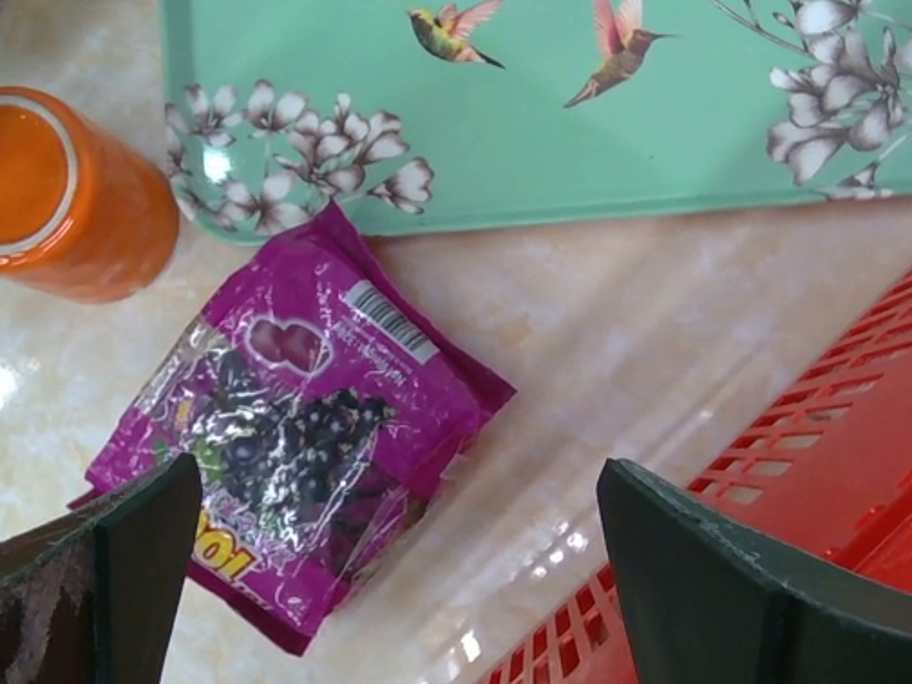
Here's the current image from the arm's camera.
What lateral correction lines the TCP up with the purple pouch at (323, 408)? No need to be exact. left by 4 cm
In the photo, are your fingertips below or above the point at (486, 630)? above
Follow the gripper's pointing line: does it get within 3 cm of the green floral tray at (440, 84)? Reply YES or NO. NO
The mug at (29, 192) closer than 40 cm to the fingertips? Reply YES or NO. YES
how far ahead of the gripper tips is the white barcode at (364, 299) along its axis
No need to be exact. 15 cm
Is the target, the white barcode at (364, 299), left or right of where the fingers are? left
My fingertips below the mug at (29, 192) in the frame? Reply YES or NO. YES
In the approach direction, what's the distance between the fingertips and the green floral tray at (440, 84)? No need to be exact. 28 cm
